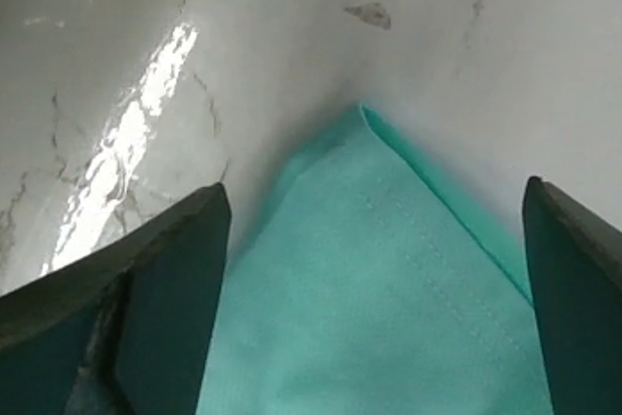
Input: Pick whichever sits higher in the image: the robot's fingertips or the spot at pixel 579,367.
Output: The robot's fingertips.
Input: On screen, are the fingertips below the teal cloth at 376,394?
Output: Nope.
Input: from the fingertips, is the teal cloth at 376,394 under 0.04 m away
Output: Nope.
